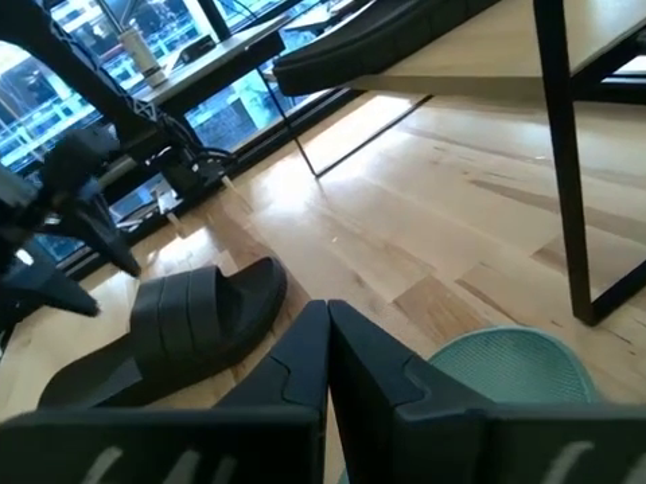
Before I go further, how long is the black rubber slide seen at <205, 313>?
0.25 m
check: width of the black rubber slide seen at <205, 313> < 0.05 m?
no
What's the distance to the black rubber slide seen at <205, 313> from the camera position?
0.35 m
